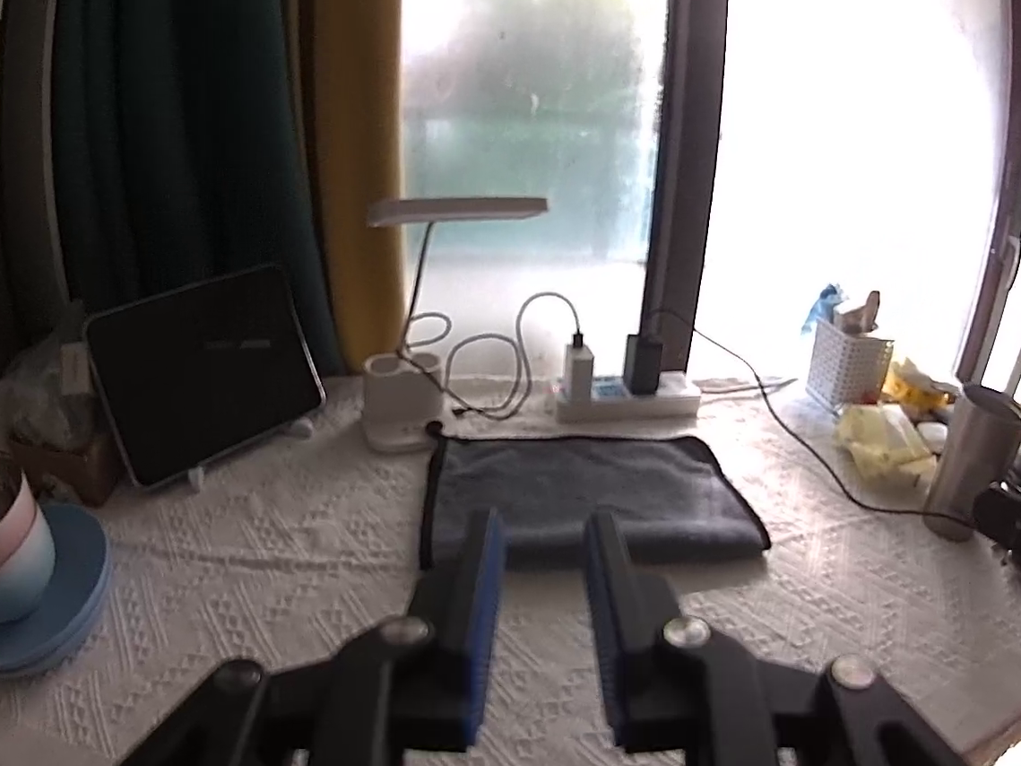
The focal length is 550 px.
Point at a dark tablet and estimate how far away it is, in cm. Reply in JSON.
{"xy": [201, 369], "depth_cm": 48.9}
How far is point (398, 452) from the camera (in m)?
0.563
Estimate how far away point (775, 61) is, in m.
0.661
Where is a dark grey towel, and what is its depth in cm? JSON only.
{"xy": [669, 494], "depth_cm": 51.4}
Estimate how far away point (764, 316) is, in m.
0.868
